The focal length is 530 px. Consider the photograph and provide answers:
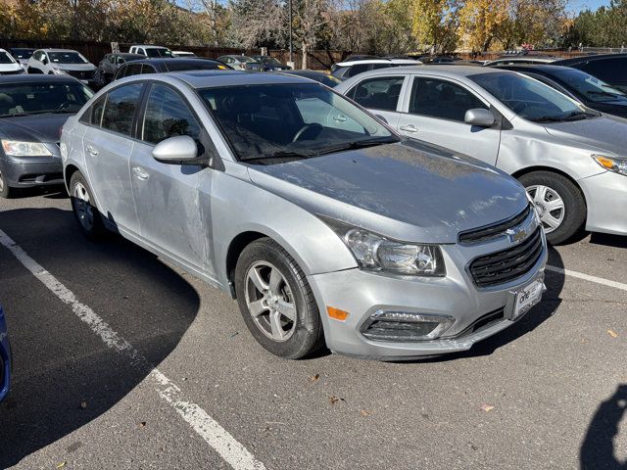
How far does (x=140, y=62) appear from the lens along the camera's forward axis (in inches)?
476

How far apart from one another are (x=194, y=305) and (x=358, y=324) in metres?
1.71

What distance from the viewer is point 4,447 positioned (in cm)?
260

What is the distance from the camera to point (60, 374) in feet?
10.5

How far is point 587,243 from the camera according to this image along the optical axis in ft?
17.2

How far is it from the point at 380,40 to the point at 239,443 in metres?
47.8

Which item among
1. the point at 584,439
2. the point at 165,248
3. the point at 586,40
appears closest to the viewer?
the point at 584,439

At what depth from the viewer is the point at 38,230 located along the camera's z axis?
5801mm

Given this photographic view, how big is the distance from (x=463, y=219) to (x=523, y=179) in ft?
8.84

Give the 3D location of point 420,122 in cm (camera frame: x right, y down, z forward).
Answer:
(121, -126, 598)

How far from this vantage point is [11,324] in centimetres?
377

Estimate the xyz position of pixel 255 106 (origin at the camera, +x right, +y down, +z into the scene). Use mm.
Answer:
(-421, -930, 3838)

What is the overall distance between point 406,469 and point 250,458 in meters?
0.73

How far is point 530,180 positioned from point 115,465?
4.34 m

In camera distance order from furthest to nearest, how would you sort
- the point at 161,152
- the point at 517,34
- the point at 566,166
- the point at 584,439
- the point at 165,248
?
the point at 517,34 → the point at 566,166 → the point at 165,248 → the point at 161,152 → the point at 584,439

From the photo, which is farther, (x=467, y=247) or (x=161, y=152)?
(x=161, y=152)

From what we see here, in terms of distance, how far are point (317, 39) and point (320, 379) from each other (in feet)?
138

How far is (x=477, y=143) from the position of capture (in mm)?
5504

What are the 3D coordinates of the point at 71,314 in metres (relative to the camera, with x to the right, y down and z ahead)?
(-1.78, 0.59, 3.91)

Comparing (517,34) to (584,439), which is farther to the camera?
(517,34)

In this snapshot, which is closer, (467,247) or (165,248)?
(467,247)

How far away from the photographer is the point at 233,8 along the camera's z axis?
4344 centimetres

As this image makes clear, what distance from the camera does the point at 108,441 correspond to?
2.64m
